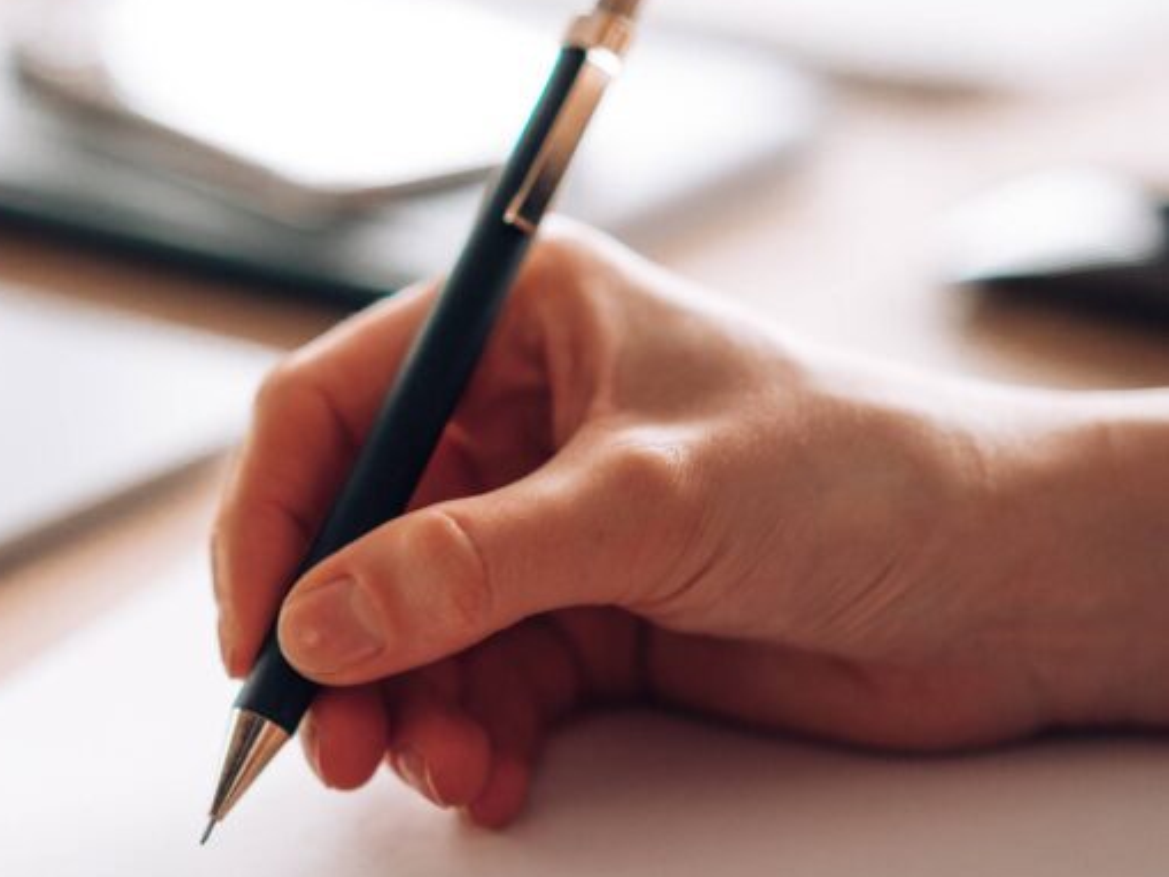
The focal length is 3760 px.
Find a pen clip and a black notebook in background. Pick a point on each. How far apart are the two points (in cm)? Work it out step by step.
Pen clip: pixel (561, 138), depth ~ 55.9 cm
Black notebook in background: pixel (33, 157), depth ~ 81.2 cm
Gap in the image plane ~ 10.4 cm
Depth gap = 81.2 - 55.9 = 25.3 cm
Total distance = sqrt(gap in the image plane**2 + depth gap**2) = sqrt(10.4**2 + 25.3**2) = 27.4 cm
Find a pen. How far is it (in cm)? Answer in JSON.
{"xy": [442, 359], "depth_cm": 55.1}
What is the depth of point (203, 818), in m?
0.53
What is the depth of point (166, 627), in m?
0.60
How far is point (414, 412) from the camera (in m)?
0.55
